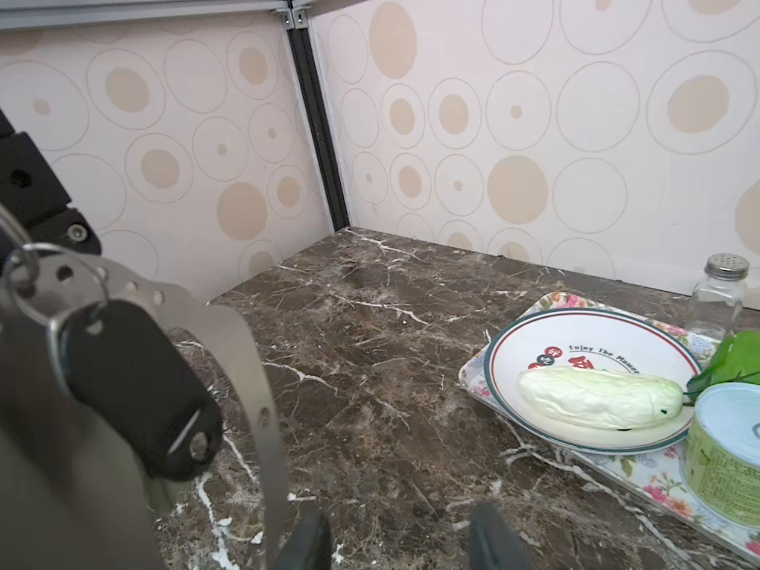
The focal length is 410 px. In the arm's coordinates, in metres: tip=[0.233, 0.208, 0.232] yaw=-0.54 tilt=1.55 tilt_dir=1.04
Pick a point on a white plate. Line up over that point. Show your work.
White plate: at (575, 338)
Spot straight below the gripper: below the picture
Offset right in the picture ≈ 0.171 m
Offset up in the picture ≈ 0.332 m
Picture right, in the arm's axes = (cos(yaw), sin(yaw)) = (cos(-0.54), sin(-0.54)) = (0.858, -0.514)
Picture up, in the arm's axes = (-sin(yaw), cos(yaw)) = (0.514, 0.858)
Move = offset right * picture right + offset up * picture up = 0.171 * (0.858, -0.514) + 0.332 * (0.514, 0.858) = (0.317, 0.197) m
New position = tip + move = (0.233, 0.208) + (0.317, 0.197) = (0.550, 0.405) m
Length of the move = sqrt(0.317^2 + 0.197^2) = 0.373 m
Lined up to begin with (within 0.02 m)? 0.373 >= 0.02, so no
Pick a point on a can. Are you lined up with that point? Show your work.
Can: at (759, 448)
Spot straight below the gripper: below the picture
Offset right in the picture ≈ 0.216 m
Offset up in the picture ≈ 0.134 m
Picture right, in the arm's axes = (cos(yaw), sin(yaw)) = (cos(-0.54), sin(-0.54)) = (0.858, -0.514)
Picture up, in the arm's axes = (-sin(yaw), cos(yaw)) = (0.514, 0.858)
Move = offset right * picture right + offset up * picture up = 0.216 * (0.858, -0.514) + 0.134 * (0.514, 0.858) = (0.254, 0.004) m
New position = tip + move = (0.233, 0.208) + (0.254, 0.004) = (0.487, 0.212) m
Length of the move = sqrt(0.254^2 + 0.004^2) = 0.254 m
Lined up (within 0.02 m)? 0.254 >= 0.02, so no
